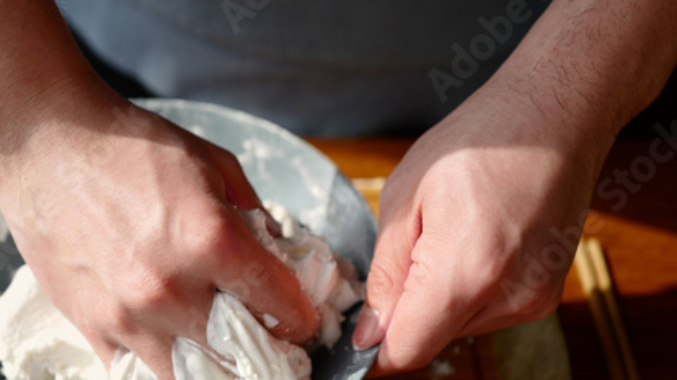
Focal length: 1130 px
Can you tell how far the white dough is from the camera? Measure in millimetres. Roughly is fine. Roughly 422mm
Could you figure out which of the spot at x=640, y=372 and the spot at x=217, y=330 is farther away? The spot at x=640, y=372
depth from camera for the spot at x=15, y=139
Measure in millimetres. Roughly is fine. Roughly 404mm
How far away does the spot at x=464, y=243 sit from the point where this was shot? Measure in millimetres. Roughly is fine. Roughly 416mm
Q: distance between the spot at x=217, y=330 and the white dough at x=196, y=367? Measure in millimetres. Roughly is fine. Roughly 17mm
